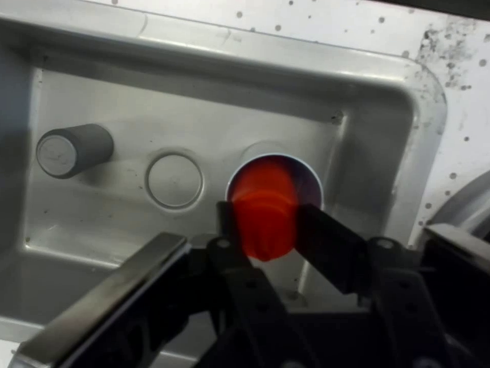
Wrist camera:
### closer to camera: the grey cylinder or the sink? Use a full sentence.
In the depth comparison of the grey cylinder and the sink, the closer one is the sink.

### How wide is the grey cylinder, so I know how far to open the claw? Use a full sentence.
To grasp the grey cylinder, the gripper must open about 0.025 metres.

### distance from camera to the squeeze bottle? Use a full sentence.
The distance from the camera to the squeeze bottle is 0.164 metres.

